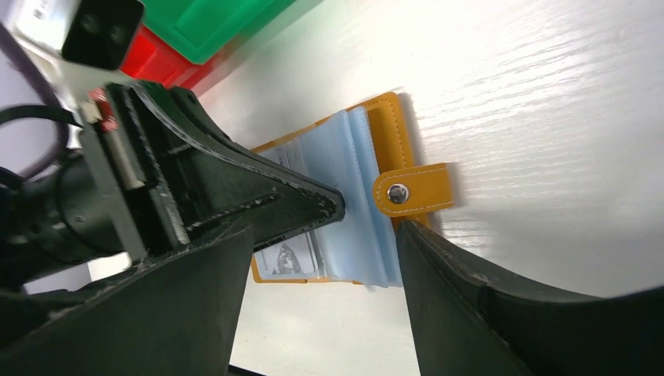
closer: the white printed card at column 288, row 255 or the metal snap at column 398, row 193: The metal snap
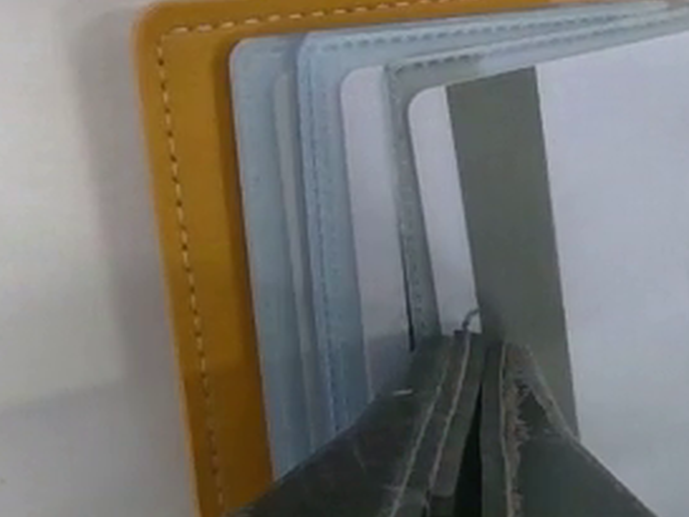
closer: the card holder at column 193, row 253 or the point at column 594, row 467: The point at column 594, row 467
